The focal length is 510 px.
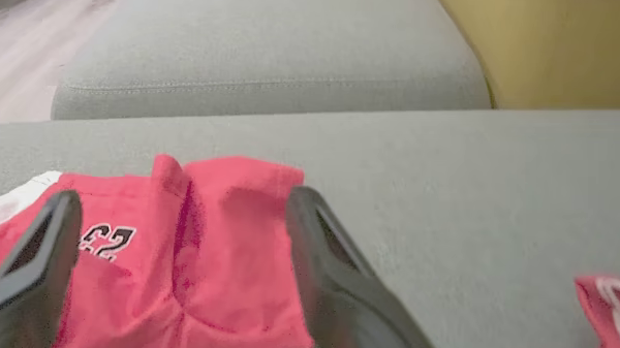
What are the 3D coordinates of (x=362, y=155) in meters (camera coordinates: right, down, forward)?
(0.037, -0.014, 0.409)

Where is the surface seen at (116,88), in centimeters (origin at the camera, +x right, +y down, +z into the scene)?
(-24.7, -11.2, 62.2)

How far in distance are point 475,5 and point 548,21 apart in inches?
7.48

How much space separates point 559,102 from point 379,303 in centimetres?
61.2

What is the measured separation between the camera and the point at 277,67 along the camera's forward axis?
632mm

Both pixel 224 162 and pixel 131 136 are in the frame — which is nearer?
pixel 224 162

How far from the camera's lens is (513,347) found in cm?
27.1

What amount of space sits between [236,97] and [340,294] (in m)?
0.554

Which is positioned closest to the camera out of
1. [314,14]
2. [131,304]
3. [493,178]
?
[131,304]

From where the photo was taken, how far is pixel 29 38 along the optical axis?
5.678ft

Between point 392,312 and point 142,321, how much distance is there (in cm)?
17.8

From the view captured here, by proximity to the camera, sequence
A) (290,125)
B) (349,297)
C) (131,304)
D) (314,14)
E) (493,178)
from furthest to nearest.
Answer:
(314,14)
(290,125)
(493,178)
(131,304)
(349,297)

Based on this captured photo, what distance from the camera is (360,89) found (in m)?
0.629

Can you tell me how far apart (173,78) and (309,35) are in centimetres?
18.6

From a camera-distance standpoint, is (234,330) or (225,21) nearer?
(234,330)

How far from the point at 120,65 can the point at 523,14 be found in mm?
479

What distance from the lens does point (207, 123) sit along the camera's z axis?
18.17 inches

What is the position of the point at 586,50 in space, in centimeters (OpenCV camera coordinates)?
(27.4, -12.7, 59.6)

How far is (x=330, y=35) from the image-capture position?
0.677 meters

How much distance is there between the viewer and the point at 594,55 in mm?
598

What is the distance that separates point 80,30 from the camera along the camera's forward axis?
5.822ft

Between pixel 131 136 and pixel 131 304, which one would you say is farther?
pixel 131 136

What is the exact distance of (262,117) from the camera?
474 mm
